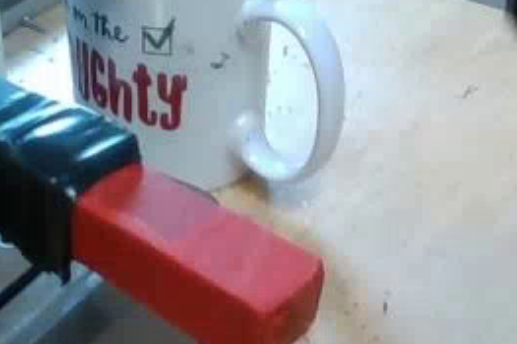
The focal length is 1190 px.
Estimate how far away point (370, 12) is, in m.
0.626
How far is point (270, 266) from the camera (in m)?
0.220
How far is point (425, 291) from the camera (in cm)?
45.7
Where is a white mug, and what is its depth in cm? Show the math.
Location: (170, 2)
Opposite edges: (71, 52), (325, 24)
Apparent size = √((325 − 71)² + (52 − 24)²) = 256 px
True size ≈ 10.2 cm
Distance from the camera = focal length × true size ÷ apparent size = 1190 × 10.2 ÷ 256 = 47.4 cm
